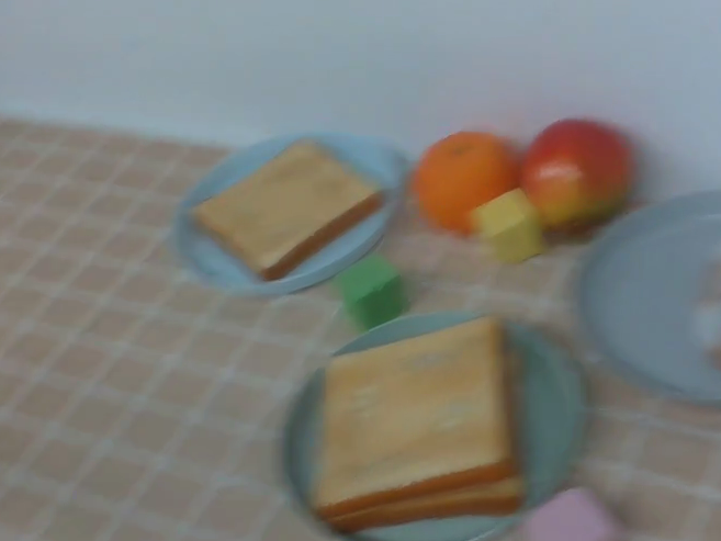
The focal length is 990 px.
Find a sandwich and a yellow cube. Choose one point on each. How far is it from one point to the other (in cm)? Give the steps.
Sandwich: at (301, 201), depth ≈ 77.7 cm
Yellow cube: at (505, 217), depth ≈ 69.7 cm
Difference in the image plane ≈ 15.2 cm
Depth difference = 77.7 - 69.7 = 8.0 cm
Straight-line distance = √(difference in the image plane² + depth difference²) = √(15.2² + 8.0²) = 17.2 cm
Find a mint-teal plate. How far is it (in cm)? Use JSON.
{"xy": [549, 387], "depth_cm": 62.1}
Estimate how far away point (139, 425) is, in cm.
69.1
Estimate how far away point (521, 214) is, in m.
0.695
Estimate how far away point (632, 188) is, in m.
0.735
